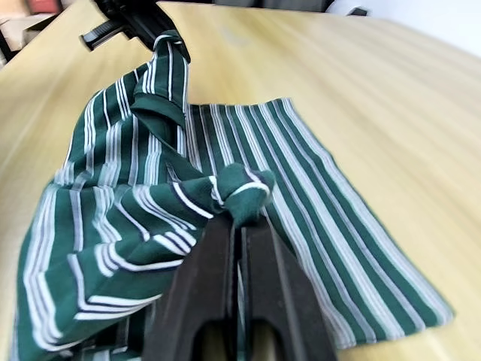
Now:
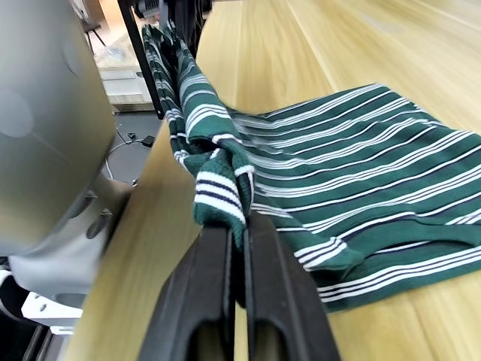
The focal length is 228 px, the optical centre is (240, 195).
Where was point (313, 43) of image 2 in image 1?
hidden
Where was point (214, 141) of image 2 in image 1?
moved
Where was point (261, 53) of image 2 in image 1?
[97, 59]
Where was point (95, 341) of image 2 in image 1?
out of view
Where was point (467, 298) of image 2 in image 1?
hidden
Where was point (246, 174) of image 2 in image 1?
moved
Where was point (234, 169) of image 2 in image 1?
moved
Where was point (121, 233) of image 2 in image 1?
out of view
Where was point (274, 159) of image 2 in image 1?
moved
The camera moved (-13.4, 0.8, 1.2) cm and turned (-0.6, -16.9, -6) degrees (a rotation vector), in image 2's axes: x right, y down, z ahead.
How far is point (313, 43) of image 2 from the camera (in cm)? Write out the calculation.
Match in image 1: hidden, so can't triangulate
Estimated depth: about 44.0 cm
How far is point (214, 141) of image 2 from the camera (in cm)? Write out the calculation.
Match in image 1: it moved, so can't triangulate
Estimated depth: about 9.6 cm
